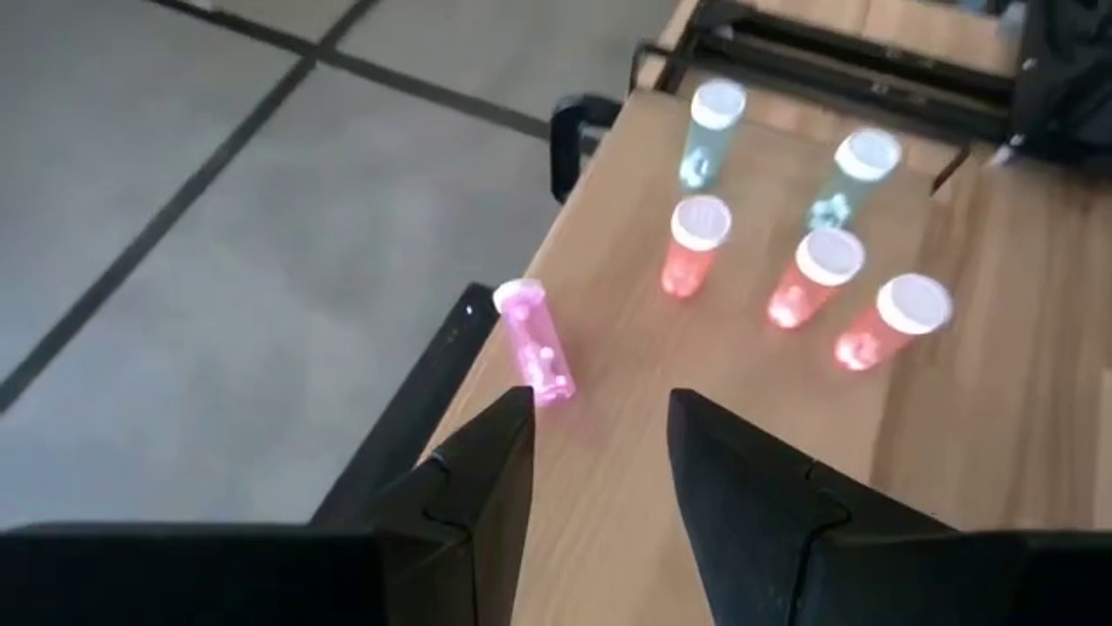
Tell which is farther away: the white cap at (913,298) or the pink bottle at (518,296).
The pink bottle

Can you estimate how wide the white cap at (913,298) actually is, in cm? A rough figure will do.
3cm

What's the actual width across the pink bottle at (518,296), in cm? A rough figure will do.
2cm

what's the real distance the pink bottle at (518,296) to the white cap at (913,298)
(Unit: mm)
180mm

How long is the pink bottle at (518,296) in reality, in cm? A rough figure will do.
7cm

